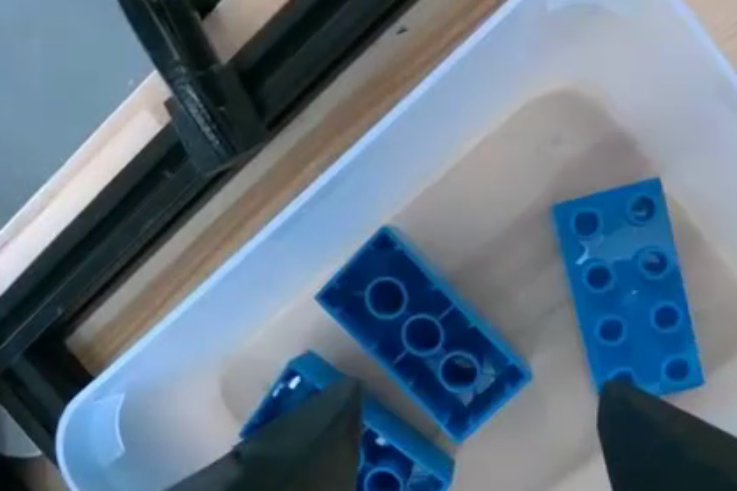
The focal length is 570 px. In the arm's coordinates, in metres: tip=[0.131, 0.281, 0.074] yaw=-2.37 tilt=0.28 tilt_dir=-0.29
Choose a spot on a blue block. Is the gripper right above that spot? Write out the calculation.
Blue block: pixel (405, 472)
Spot straight below the gripper: (502, 348)
Gap right in the picture ~ -0.032 m
Gap up in the picture ~ -0.041 m
Picture right, in the arm's axes = (cos(yaw), sin(yaw)) = (cos(-2.37), sin(-2.37)) = (-0.717, -0.697)
Picture up, in the arm's axes = (-sin(yaw), cos(yaw)) = (0.697, -0.717)
Move = gap right * picture right + gap up * picture up = -0.032 * (-0.717, -0.697) + (-0.041) * (0.697, -0.717) = (-0.006, 0.052) m
Target = tip + move = (0.131, 0.281) + (-0.006, 0.052) = (0.125, 0.333) m
Length of the move = sqrt((-0.006)**2 + 0.052**2) = 0.052 m
Lined up (within 0.02 m)? 0.052 >= 0.02, so no
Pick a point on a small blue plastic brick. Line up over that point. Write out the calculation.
Small blue plastic brick: pixel (396, 307)
Spot straight below the gripper: (502, 348)
Gap right in the picture ~ -0.032 m
Gap up in the picture ~ 0.013 m
Picture right, in the arm's axes = (cos(yaw), sin(yaw)) = (cos(-2.37), sin(-2.37)) = (-0.717, -0.697)
Picture up, in the arm's axes = (-sin(yaw), cos(yaw)) = (0.697, -0.717)
Move = gap right * picture right + gap up * picture up = -0.032 * (-0.717, -0.697) + 0.013 * (0.697, -0.717) = (0.032, 0.013) m
Target = tip + move = (0.131, 0.281) + (0.032, 0.013) = (0.163, 0.294) m
Length of the move = sqrt(0.032**2 + 0.013**2) = 0.035 m
Already lined up (within 0.02 m)? 0.035 >= 0.02, so no
